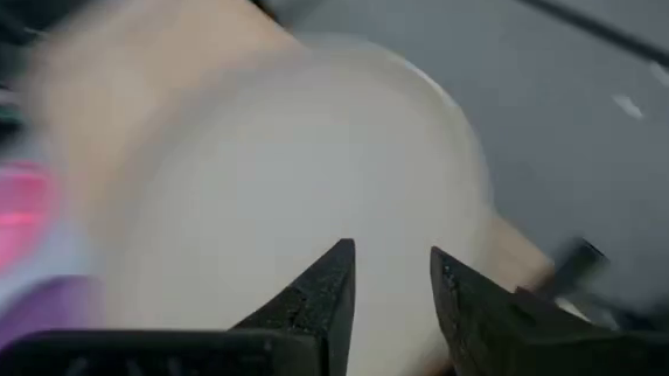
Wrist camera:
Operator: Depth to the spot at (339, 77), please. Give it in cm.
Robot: Roughly 28.1cm from the viewpoint.
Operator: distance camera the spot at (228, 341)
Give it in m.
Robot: That's 0.036m.
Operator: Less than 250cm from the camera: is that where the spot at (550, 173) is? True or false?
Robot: true
